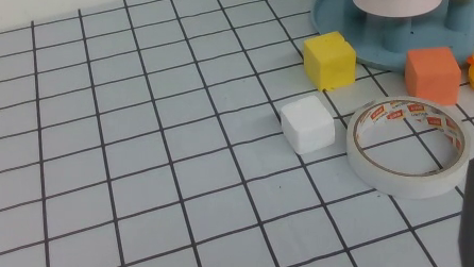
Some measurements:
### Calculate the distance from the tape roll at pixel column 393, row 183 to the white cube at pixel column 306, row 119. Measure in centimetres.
~7.9 cm

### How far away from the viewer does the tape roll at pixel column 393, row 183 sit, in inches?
~17.9 in

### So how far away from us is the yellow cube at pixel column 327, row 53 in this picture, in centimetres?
~54.0 cm

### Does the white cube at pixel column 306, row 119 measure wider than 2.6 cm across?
yes

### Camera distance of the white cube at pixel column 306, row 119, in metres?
~0.488 m

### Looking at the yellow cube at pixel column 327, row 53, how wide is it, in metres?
~0.045 m

